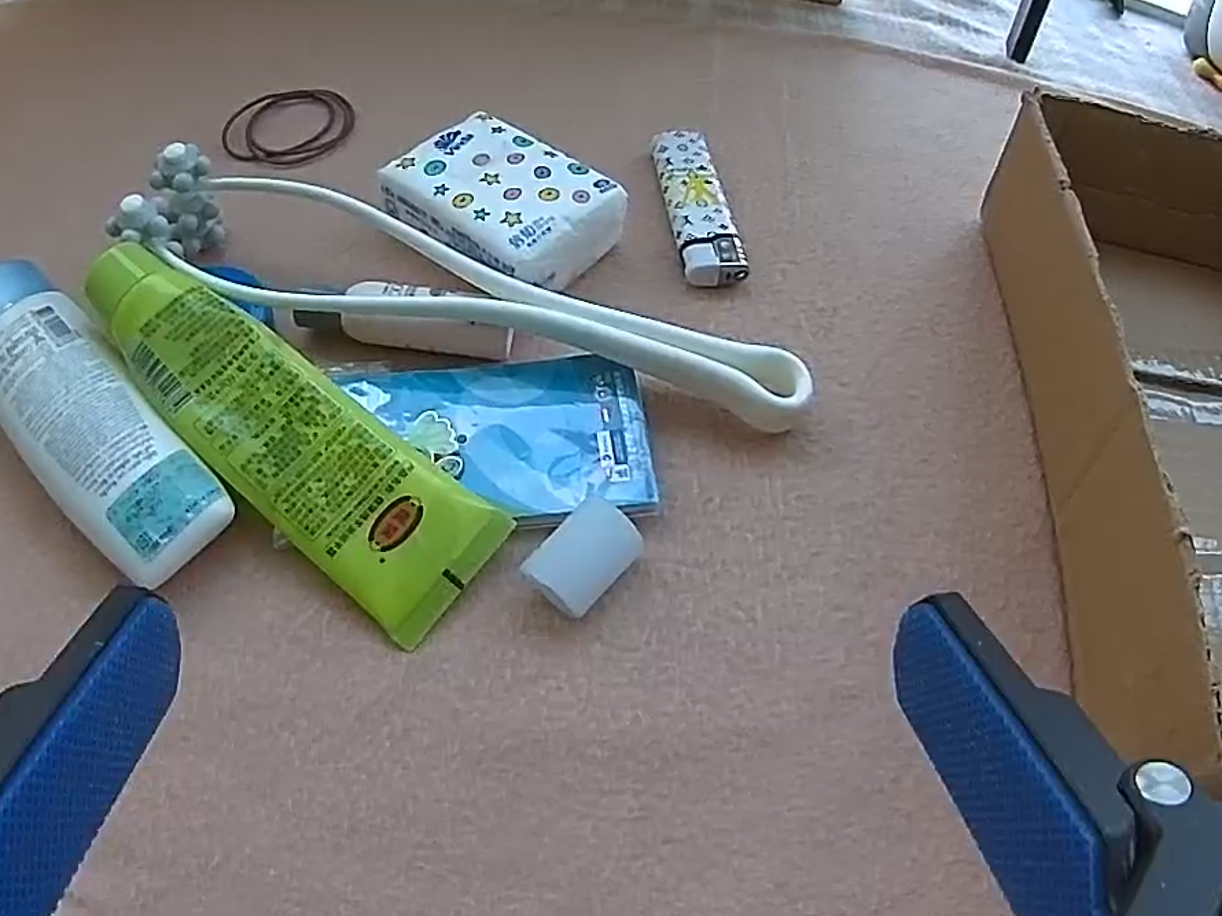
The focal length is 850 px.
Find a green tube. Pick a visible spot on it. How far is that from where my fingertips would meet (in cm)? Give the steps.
Where the fingertips would meet: at (538, 584), depth ~ 12.9 cm
Green tube: at (290, 442), depth ~ 23.2 cm
Ahead = object depth - fingertip depth = 23.2 - 12.9 = 10.3 cm
Right of the fingertips ~ -6.9 cm
Down from the fingertips ~ -1.0 cm
Distance = sqrt(ahead**2 + right**2 + down**2) = sqrt(10.3**2 + (-6.9)**2 + (-1.0)**2) = 12.4 cm
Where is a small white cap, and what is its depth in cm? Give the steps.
Pixel: (581, 559)
Edges: (546, 597), (625, 515)
Size in pixels = sqrt((625 - 546)**2 + (597 - 515)**2) = 114 px
True size ~ 3.0 cm
Distance = focal length * true size / size in pixels = 850 * 3.0 / 114 = 22.4 cm
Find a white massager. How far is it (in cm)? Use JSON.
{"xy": [489, 278], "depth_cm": 26.4}
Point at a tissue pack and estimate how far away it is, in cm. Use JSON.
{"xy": [503, 195], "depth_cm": 28.6}
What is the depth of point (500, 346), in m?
0.268
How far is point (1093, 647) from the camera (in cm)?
18.5
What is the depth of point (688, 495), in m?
0.243
